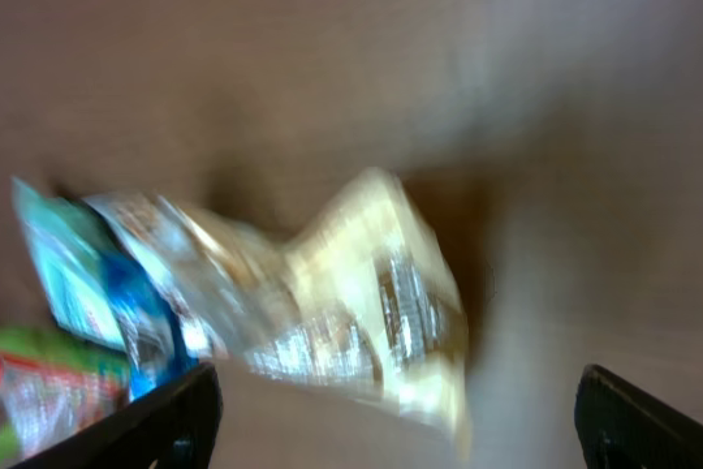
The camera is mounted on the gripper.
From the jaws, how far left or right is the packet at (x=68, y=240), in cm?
From here, 22.3 cm left.
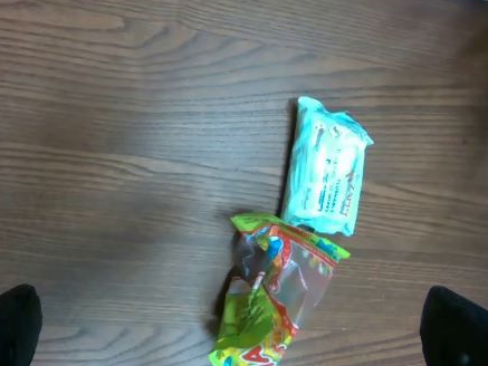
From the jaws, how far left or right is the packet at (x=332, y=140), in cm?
From here, 9.9 cm right.
